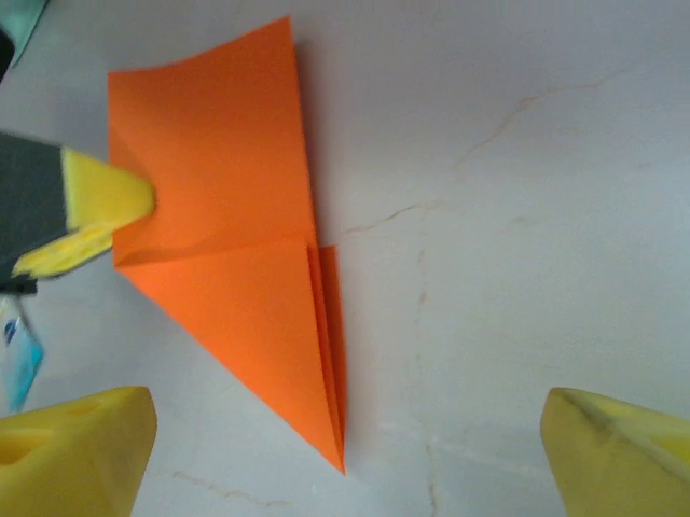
Operator: If I'm looking through this camera, how far away is pixel (214, 441)?
Robot: 23 centimetres
Operator: closest to cam between pixel (323, 262) and pixel (573, 279)?
Robot: Pixel (573, 279)
Operator: what depth is pixel (609, 374) at
Robot: 13 centimetres
